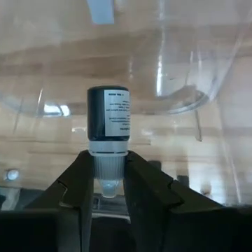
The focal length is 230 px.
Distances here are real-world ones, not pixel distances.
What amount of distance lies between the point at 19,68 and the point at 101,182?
8.2 cm

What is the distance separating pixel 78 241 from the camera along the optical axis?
5.8 centimetres

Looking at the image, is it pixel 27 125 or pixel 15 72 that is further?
pixel 27 125

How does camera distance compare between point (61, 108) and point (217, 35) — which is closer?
point (217, 35)

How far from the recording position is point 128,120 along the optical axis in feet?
0.329

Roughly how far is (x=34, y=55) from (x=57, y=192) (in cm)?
8.1

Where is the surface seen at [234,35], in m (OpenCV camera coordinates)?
(0.045, -0.038, 0.104)

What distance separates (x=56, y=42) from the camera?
0.348ft

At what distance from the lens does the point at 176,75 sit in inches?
5.08

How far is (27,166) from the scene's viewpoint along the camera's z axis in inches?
13.95

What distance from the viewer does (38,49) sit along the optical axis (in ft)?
0.362

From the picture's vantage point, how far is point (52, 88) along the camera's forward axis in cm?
14.3

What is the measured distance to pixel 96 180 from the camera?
9.7 centimetres

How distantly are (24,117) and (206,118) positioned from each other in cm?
14.4

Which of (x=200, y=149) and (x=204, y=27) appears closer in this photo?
(x=204, y=27)

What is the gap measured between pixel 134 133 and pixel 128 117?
10.7 cm

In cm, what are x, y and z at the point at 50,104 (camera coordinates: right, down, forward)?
(-5.5, -1.6, 16.1)

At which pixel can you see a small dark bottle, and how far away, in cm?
[108,111], 9.5 cm
